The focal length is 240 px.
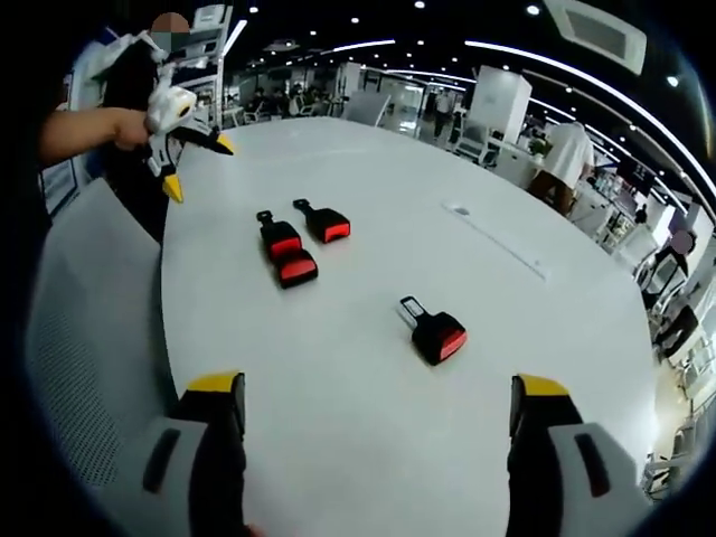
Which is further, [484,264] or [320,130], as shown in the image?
[320,130]

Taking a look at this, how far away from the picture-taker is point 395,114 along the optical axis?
4584 mm

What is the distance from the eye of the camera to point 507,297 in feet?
1.06

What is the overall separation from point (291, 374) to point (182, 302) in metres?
0.18

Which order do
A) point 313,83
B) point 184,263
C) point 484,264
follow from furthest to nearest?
point 313,83
point 484,264
point 184,263

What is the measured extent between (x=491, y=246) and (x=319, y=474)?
0.46 metres

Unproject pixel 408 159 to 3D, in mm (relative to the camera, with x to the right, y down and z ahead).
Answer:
(154, -421, 788)

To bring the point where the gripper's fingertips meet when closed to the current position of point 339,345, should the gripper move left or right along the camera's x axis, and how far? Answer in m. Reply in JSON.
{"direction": "left", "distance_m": 0.033}

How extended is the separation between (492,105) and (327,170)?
16.745 feet

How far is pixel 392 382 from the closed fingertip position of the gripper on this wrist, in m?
0.10

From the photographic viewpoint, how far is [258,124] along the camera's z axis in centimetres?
126.3

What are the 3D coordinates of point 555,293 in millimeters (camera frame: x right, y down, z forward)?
(360, 38, 346)

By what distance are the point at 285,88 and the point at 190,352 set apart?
6.52m

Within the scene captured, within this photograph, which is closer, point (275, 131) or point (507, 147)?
point (275, 131)

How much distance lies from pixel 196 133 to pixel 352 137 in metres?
0.88

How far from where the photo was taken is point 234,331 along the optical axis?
230 millimetres

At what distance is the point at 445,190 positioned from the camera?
0.60 meters

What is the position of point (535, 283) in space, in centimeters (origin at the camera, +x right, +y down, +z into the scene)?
(31.2, 1.8, 35.8)

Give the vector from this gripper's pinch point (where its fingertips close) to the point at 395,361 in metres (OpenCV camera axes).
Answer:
(0.026, 0.029, 0.107)

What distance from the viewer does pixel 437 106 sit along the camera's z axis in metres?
4.32

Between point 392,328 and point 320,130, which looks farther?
point 320,130

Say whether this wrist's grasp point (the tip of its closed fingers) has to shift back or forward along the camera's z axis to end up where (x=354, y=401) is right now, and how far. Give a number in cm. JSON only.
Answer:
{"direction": "forward", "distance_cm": 7.2}

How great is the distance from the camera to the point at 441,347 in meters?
0.22

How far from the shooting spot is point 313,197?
18.61 inches

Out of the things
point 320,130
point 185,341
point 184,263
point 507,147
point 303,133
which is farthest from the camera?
point 507,147

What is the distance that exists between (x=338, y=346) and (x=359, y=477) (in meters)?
0.14

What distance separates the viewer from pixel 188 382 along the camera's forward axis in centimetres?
17.4
